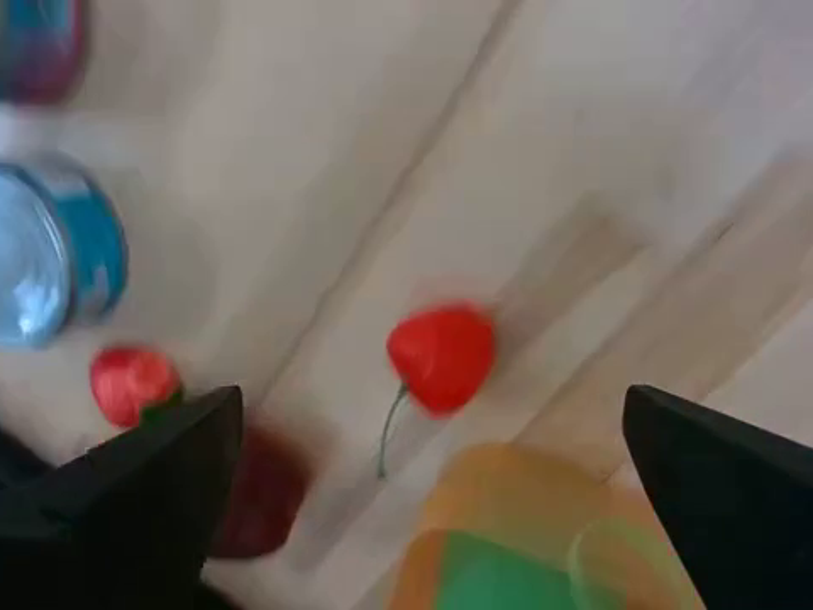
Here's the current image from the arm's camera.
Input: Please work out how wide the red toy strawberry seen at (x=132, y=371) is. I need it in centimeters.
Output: 3.8 cm
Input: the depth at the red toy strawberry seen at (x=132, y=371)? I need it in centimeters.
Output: 25.8 cm
